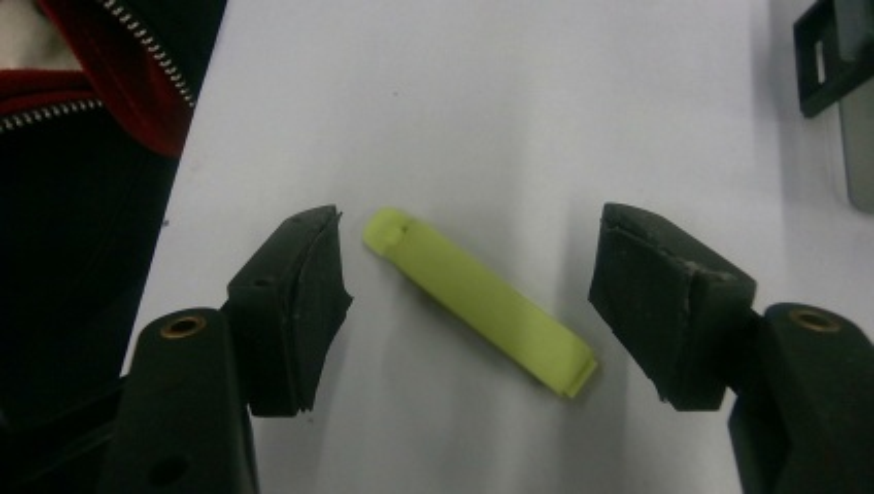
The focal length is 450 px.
Query: Any idea how wide the yellow-green clip is?
Result: Width-wise, the yellow-green clip comes in at 1.3 centimeters.
Query: Length of the yellow-green clip?
Result: The longest measurement of the yellow-green clip is around 6.7 centimeters.
